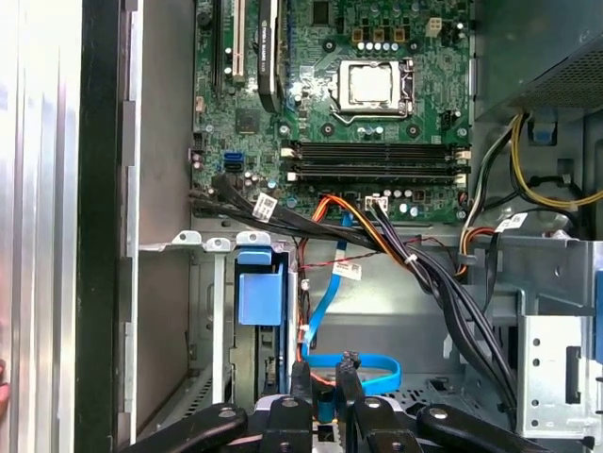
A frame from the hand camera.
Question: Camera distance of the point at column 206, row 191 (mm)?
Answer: 328 millimetres

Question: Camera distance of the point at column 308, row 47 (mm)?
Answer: 330 millimetres

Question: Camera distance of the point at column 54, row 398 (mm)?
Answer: 356 millimetres

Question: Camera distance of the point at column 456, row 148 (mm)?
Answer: 316 millimetres

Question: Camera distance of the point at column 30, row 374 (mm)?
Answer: 356 millimetres

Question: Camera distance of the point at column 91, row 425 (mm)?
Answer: 175 millimetres

